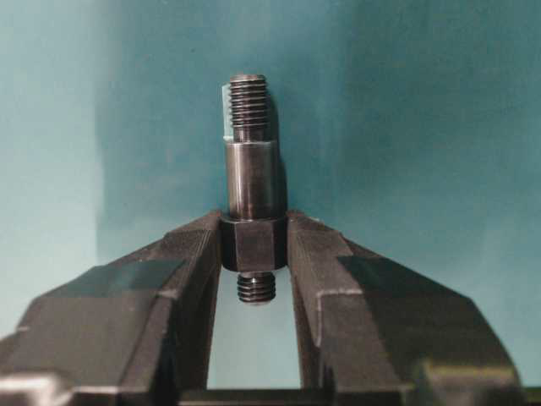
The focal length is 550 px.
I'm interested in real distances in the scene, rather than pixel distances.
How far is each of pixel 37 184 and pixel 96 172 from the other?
0.049 ft

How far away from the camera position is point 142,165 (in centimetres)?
13.9

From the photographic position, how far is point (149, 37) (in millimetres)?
130

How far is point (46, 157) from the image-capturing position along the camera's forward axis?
0.444 feet

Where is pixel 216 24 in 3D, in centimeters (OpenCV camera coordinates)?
(-1.2, -4.4, 13.1)

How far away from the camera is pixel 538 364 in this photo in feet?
0.569

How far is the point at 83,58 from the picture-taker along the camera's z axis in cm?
13.0

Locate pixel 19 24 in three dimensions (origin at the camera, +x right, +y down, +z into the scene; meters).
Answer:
(-0.057, -0.043, 0.126)

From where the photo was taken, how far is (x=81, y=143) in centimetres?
13.5

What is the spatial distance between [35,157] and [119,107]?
0.024 m

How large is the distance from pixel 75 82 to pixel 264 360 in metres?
0.090

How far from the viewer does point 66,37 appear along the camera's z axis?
128 millimetres

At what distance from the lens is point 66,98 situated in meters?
0.132

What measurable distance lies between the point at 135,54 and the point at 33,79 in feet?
0.081

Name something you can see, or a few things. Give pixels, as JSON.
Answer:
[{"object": "shaft", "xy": [252, 169]}]
